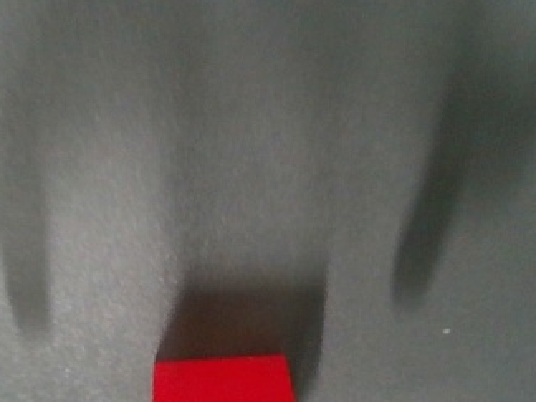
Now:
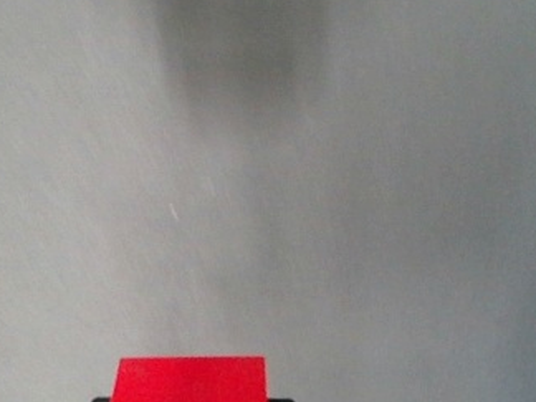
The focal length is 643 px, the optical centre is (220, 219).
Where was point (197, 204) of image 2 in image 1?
out of view
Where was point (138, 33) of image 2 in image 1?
out of view
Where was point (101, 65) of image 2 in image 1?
out of view
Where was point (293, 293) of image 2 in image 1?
out of view
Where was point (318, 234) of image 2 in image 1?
out of view
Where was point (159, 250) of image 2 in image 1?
out of view
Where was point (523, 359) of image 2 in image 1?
out of view
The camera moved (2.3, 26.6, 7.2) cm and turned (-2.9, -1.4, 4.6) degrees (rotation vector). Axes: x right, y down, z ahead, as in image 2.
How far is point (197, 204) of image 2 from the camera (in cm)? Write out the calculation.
In image 1: out of view, so can't triangulate
Estimated depth: about 23.6 cm
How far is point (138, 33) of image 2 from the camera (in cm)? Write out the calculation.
In image 1: out of view, so can't triangulate
Estimated depth: about 20.2 cm
